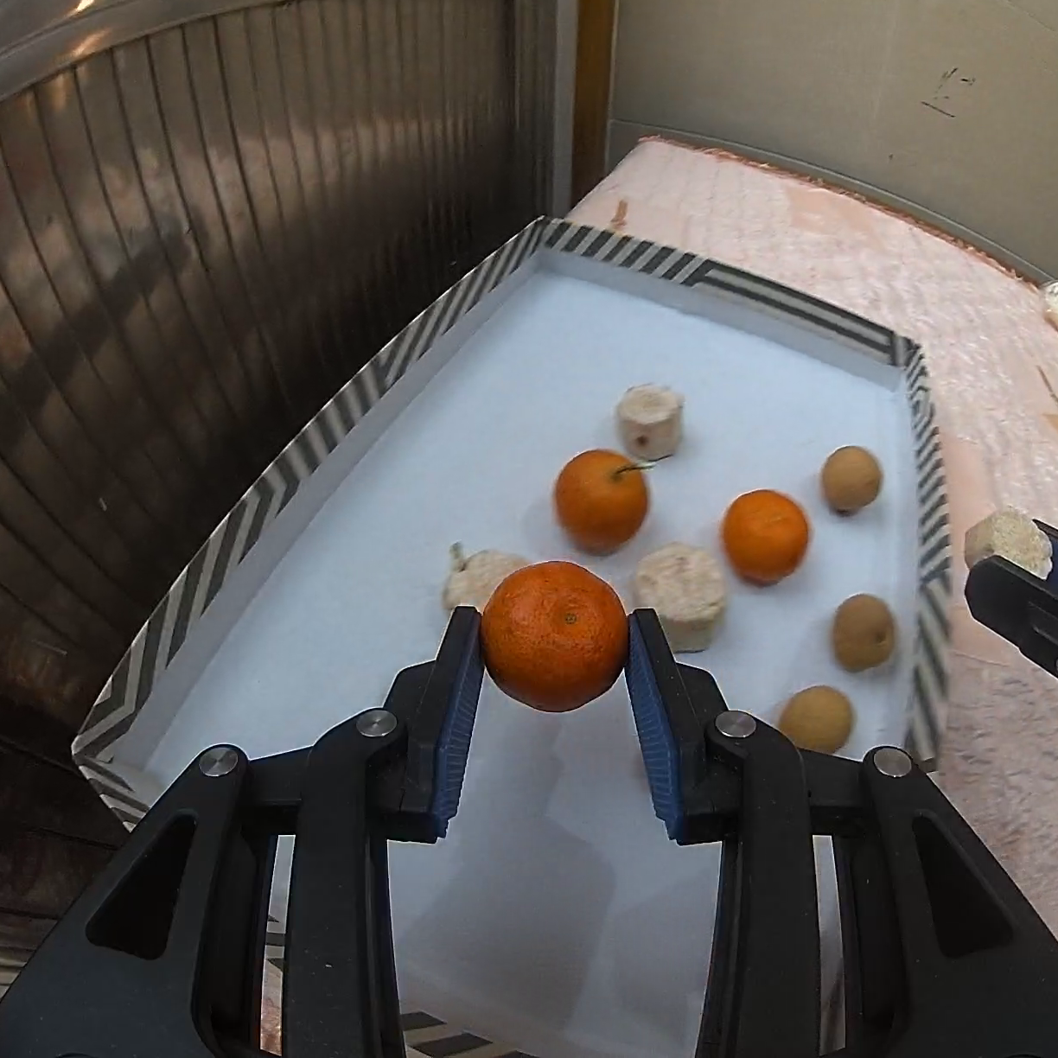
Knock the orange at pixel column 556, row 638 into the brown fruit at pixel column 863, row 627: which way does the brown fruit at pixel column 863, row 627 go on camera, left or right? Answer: right
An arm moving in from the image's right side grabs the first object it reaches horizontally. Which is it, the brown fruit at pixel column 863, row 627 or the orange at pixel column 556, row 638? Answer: the brown fruit
